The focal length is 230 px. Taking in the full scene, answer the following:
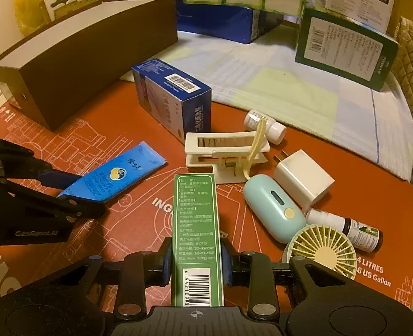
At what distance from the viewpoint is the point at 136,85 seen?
29.8 cm

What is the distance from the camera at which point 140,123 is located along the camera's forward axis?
0.30 meters

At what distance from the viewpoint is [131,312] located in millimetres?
52

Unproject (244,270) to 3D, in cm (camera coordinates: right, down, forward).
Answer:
(1.7, 4.4, 9.2)

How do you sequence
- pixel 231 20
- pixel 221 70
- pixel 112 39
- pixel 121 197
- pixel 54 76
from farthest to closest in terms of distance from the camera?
pixel 231 20, pixel 221 70, pixel 112 39, pixel 54 76, pixel 121 197

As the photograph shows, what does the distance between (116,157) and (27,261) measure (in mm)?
156

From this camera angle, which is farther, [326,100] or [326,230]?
[326,100]

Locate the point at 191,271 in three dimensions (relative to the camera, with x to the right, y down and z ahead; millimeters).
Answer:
(-7, 50, 106)

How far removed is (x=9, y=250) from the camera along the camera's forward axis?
18.0 centimetres

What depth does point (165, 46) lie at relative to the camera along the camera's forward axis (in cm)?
45.7

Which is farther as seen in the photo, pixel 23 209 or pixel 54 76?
pixel 54 76

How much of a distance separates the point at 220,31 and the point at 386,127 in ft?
1.35

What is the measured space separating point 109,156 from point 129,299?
235mm

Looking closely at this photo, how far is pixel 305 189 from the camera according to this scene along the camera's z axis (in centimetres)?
21.0

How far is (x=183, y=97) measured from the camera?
0.23m

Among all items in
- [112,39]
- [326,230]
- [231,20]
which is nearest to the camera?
[326,230]

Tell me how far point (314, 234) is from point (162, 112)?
0.22 metres

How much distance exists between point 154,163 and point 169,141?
4.2 cm

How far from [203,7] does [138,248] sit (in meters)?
0.52

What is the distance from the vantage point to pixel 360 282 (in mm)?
169

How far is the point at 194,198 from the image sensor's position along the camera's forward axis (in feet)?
0.45

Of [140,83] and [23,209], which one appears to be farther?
[140,83]

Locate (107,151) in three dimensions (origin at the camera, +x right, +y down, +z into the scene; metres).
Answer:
(-0.123, -0.023, 0.272)
